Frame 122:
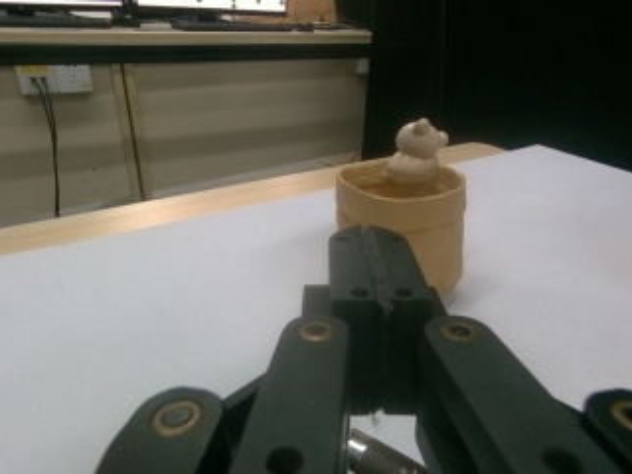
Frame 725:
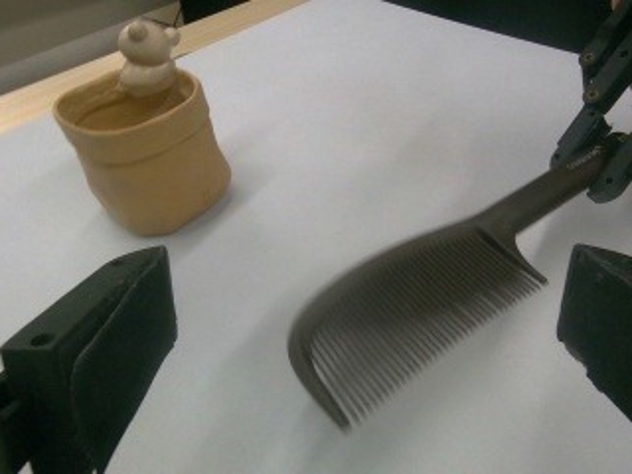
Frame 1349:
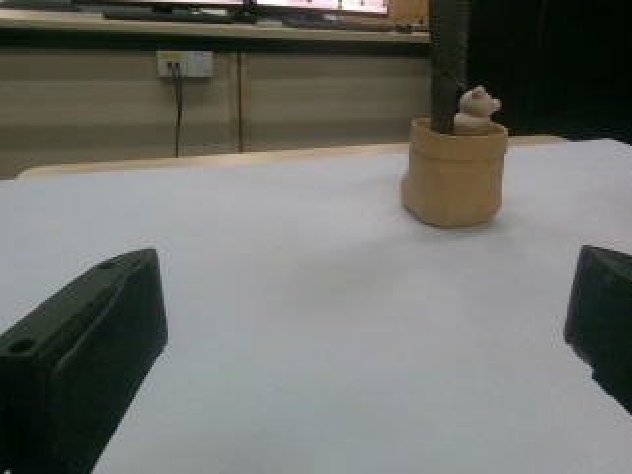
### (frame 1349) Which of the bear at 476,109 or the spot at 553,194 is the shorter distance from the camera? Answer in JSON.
{"result": "bear at 476,109"}

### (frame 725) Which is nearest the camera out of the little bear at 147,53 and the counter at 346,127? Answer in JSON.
{"result": "little bear"}

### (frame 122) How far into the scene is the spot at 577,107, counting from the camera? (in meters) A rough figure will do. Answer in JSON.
{"result_m": 1.0}

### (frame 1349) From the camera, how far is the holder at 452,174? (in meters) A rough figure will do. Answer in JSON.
{"result_m": 0.3}

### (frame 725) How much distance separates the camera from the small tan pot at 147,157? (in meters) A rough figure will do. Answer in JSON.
{"result_m": 0.2}

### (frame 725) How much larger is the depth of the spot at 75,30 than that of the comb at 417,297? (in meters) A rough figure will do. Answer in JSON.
{"result_m": 1.2}

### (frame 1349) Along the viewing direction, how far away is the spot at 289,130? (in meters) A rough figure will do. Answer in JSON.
{"result_m": 1.6}

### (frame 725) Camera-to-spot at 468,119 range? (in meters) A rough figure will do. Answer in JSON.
{"result_m": 0.4}

